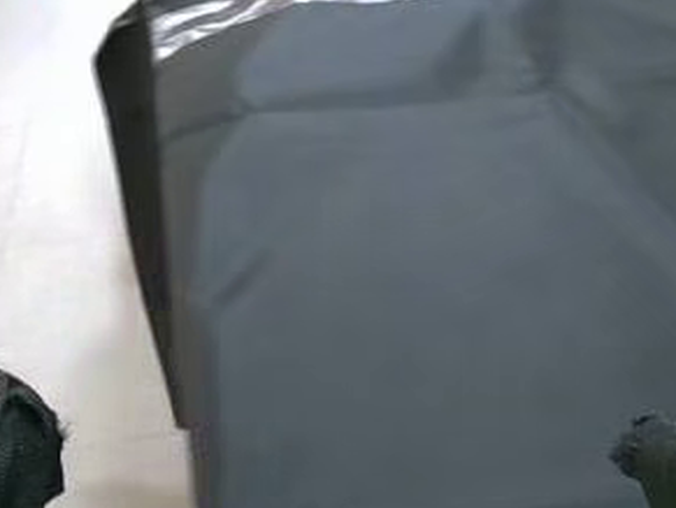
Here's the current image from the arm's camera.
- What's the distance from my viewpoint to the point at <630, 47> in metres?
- 0.411 m.
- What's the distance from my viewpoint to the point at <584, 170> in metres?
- 0.328 m.
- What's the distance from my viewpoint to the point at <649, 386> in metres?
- 0.237 m.
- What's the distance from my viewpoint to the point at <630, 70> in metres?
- 0.393 m.
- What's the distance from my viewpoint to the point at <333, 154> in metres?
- 0.347 m.
